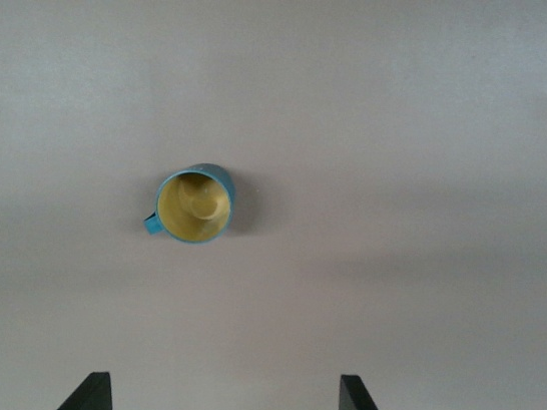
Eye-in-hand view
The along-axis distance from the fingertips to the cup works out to 0.359 m.
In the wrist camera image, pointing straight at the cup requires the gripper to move up.
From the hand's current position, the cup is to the left.
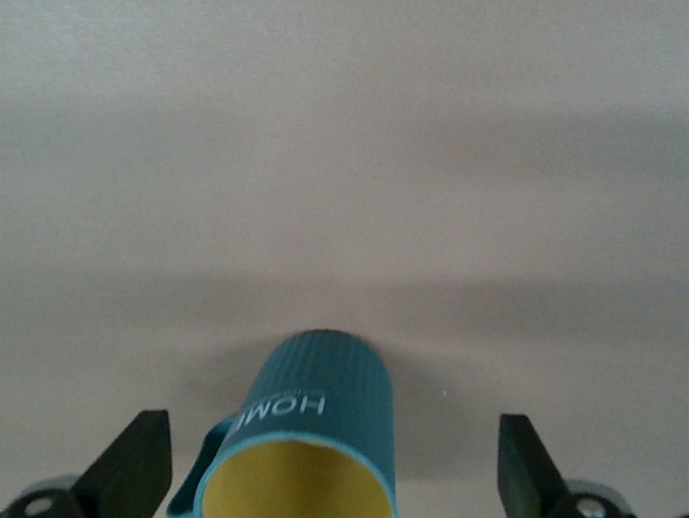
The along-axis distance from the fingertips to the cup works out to 0.121 m.
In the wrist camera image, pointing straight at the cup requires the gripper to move down.
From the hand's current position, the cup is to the left.
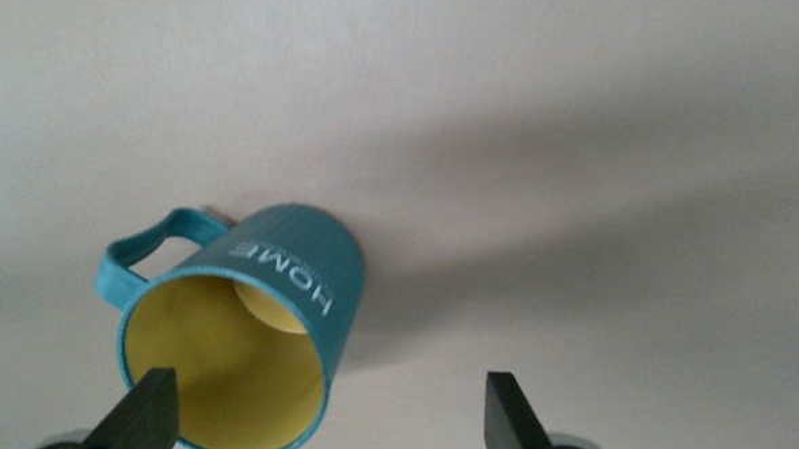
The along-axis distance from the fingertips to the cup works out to 0.113 m.
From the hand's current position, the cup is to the left.
